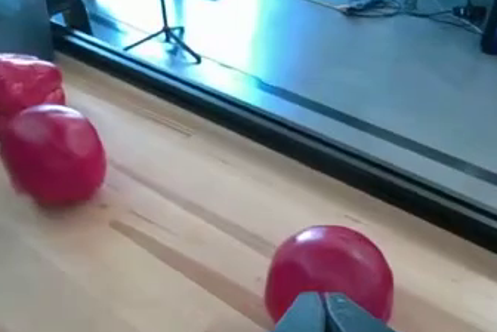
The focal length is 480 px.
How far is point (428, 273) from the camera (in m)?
0.309
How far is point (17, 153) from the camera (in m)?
0.313
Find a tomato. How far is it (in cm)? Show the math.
Location: (329, 260)
Edges: (268, 272), (391, 274)
Apparent span = sqrt((391 - 268)^2 + (274 - 272)^2) = 123 px
Physical span ≈ 6.3 cm
Distance from the camera = focal length * physical span / apparent span = 480 * 6.3 / 123 = 24.6 cm
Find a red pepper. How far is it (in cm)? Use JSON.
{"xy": [3, 82], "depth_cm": 35.9}
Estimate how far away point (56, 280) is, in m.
0.295
